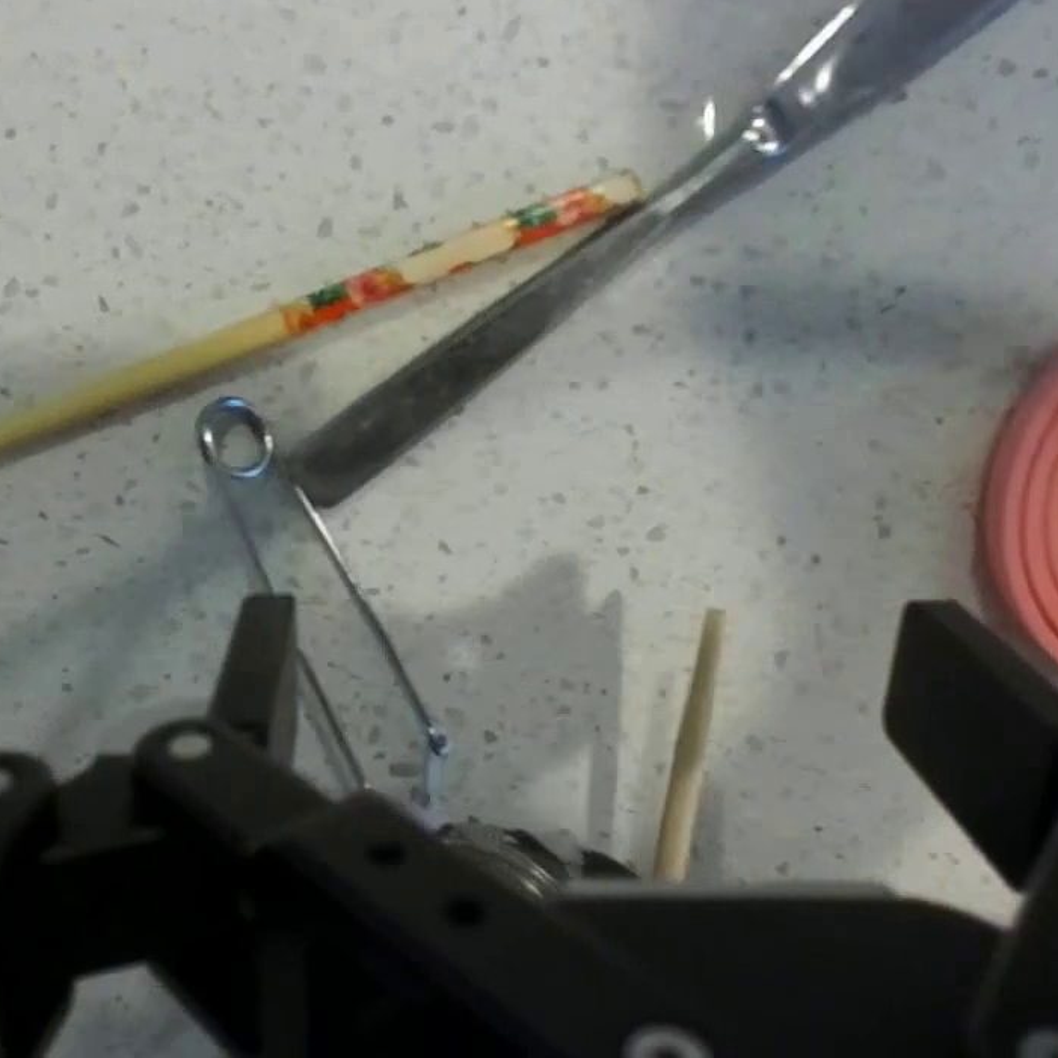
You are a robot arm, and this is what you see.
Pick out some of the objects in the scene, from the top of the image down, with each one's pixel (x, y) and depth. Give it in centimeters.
metal wire utensil: [289, 547], 24.9 cm
wooden chopstick: [682, 793], 24.1 cm

